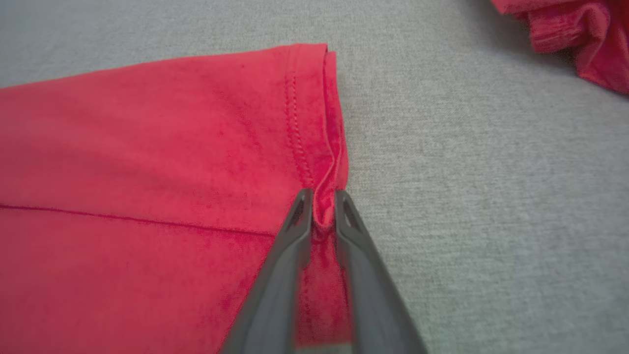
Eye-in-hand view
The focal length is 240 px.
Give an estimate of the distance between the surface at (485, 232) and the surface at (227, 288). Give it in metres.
About 0.102 m.

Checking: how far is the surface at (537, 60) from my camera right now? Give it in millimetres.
Close to 146 mm.

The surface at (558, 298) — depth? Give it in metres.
0.086 m, roughly.

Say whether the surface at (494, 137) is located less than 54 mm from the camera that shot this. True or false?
false

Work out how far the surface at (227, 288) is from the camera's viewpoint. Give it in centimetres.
It's roughly 8.8 cm from the lens.

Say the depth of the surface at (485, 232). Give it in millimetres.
97 mm.

